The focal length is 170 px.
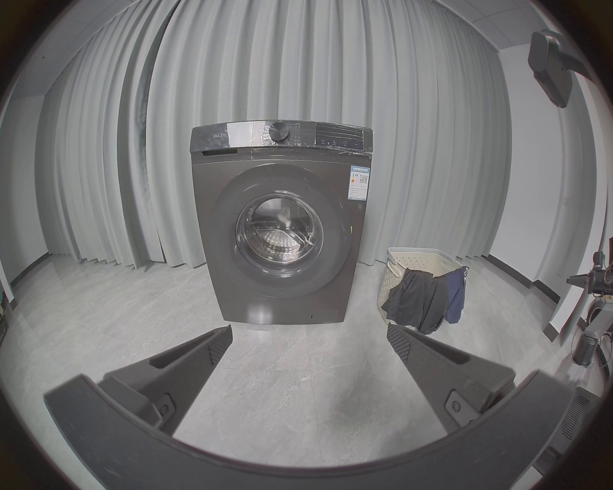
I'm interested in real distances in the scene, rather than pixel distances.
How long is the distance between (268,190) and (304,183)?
110mm

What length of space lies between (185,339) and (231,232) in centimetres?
57.7

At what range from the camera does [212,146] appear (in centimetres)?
42.0

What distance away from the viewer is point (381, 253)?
1.32 metres

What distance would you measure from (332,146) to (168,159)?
1101 mm

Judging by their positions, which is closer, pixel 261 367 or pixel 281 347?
pixel 261 367

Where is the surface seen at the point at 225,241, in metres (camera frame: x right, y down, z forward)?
(-0.274, -0.011, 0.534)

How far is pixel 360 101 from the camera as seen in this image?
80.5cm

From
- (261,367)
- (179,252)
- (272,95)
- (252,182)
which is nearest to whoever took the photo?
(252,182)

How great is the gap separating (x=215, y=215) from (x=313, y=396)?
2.300 ft

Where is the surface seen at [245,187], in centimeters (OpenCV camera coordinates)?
(-18.2, -17.3, 46.8)

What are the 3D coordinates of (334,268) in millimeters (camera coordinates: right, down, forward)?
(98, 84, 576)

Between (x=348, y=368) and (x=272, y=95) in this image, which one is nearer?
(x=348, y=368)

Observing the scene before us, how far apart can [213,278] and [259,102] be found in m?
1.00

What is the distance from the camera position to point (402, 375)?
49.9cm

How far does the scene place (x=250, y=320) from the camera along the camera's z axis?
0.72 meters

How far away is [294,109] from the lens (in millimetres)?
814

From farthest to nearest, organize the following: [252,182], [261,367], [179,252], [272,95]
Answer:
[179,252] → [272,95] → [261,367] → [252,182]

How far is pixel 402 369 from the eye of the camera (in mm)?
523

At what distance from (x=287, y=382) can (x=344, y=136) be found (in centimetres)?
85.7

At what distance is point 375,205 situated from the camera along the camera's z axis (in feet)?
3.69

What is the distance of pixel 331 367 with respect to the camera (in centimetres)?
56.1

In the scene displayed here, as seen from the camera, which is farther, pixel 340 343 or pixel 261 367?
pixel 340 343
